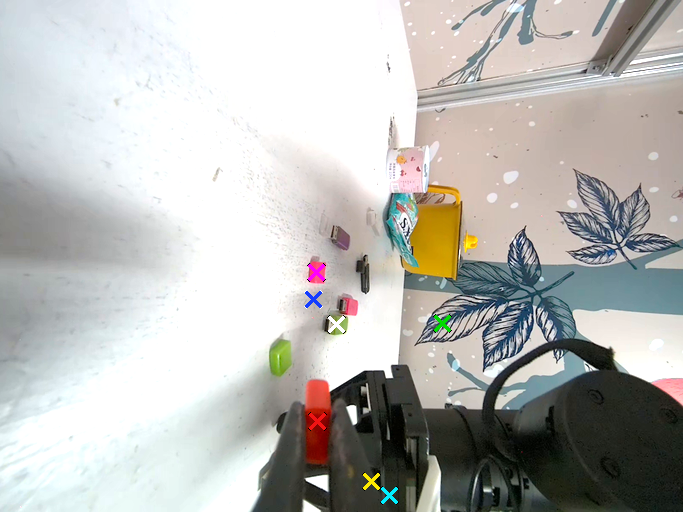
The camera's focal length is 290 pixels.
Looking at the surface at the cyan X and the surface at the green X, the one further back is the surface at the green X.
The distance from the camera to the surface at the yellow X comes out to 7 centimeters.
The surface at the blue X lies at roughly 26 centimeters from the camera.
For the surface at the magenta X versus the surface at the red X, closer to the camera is the surface at the red X.
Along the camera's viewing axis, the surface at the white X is 30 centimeters out.
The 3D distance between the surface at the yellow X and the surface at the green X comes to 78 centimeters.
